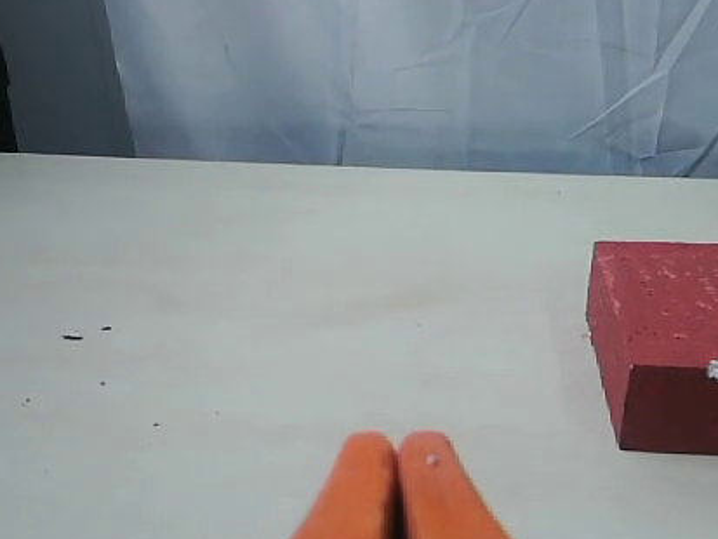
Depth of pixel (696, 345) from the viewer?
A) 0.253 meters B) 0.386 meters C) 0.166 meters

B

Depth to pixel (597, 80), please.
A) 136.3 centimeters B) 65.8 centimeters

B

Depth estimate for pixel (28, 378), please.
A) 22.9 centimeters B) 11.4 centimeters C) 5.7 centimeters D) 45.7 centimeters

D

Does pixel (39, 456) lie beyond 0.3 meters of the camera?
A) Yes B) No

A

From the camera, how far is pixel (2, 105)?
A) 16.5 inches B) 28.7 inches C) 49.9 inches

B

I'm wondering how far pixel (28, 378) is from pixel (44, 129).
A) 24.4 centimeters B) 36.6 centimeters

B

